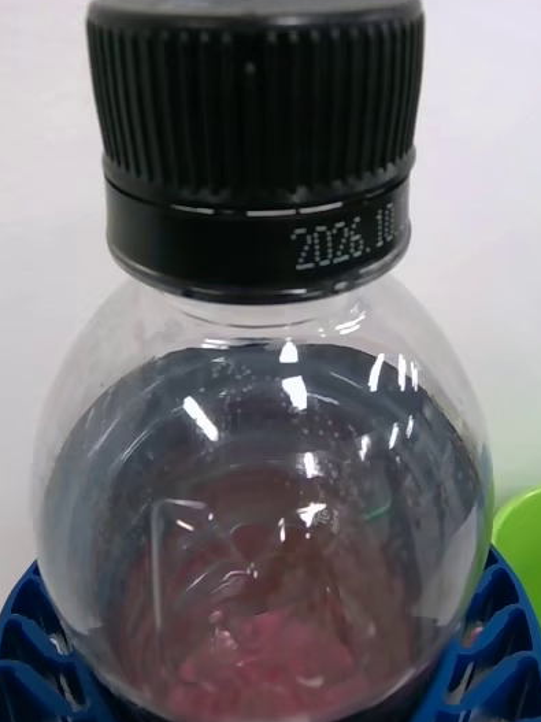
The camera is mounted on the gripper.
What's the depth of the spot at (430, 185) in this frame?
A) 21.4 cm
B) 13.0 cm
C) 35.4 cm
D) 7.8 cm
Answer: A
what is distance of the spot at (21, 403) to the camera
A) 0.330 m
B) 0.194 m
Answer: B
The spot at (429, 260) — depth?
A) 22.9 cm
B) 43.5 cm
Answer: A
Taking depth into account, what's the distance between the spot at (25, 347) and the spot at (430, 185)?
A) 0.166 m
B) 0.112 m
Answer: A
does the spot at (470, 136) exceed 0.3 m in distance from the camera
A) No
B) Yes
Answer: A
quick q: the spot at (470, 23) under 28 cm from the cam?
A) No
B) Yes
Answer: B
